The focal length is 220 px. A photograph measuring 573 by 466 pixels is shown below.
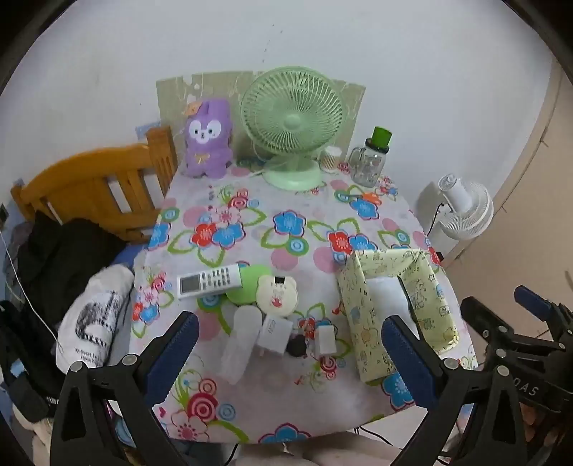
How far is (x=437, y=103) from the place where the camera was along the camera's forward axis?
1.683 ft

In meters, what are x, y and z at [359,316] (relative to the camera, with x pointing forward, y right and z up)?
(0.319, 0.110, -0.103)

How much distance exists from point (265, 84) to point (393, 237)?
1.508ft

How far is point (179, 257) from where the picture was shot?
1.358ft

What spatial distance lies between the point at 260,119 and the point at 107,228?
810mm

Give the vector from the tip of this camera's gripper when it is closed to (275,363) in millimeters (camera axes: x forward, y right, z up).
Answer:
(190, -21, -146)

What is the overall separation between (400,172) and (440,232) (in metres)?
0.678

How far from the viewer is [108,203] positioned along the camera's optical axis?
0.629 m

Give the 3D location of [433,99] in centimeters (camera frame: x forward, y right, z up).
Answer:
(50.2, 50.1, 52.5)

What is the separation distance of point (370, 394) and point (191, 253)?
0.433 meters

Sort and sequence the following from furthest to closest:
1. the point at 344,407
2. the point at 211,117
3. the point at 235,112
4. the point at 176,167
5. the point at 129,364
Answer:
the point at 176,167
the point at 235,112
the point at 211,117
the point at 344,407
the point at 129,364

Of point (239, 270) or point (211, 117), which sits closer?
point (239, 270)

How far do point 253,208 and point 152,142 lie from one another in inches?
14.64

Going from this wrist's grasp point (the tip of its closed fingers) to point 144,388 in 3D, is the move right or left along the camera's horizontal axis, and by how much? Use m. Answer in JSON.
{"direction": "left", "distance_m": 0.053}

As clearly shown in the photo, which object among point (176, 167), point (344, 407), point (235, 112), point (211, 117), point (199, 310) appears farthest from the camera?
point (176, 167)

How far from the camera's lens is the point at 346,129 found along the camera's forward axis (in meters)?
0.615

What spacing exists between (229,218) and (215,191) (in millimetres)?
112

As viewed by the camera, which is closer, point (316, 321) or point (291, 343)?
point (291, 343)

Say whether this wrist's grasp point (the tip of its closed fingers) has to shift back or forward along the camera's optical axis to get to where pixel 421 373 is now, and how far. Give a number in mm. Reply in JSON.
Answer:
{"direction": "back", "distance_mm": 64}

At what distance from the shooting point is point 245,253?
17.29 inches

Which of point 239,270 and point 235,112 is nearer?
point 239,270

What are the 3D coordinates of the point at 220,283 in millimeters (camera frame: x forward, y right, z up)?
(365, -118, -56)

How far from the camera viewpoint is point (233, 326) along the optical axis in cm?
34.8

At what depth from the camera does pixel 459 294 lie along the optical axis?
3.985 feet

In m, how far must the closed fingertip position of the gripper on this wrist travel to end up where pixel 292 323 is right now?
0.226

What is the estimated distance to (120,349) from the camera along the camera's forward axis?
1.339ft

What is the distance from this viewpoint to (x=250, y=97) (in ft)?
1.154
